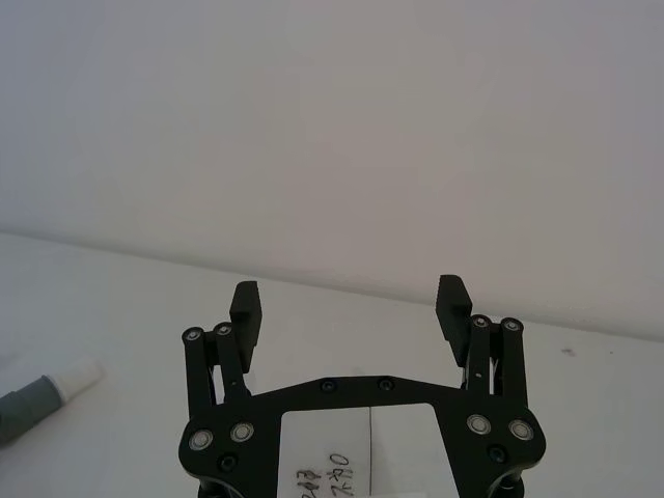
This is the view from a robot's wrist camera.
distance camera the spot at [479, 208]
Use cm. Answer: ~41.6 cm
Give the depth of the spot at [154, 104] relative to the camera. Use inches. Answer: ~17.0 in
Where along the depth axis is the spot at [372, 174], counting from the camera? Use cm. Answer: ~41.7 cm
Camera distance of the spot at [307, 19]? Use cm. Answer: ~36.2 cm
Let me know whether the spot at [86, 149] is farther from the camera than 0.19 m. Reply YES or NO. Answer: YES
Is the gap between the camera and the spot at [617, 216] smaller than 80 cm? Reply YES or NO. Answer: YES
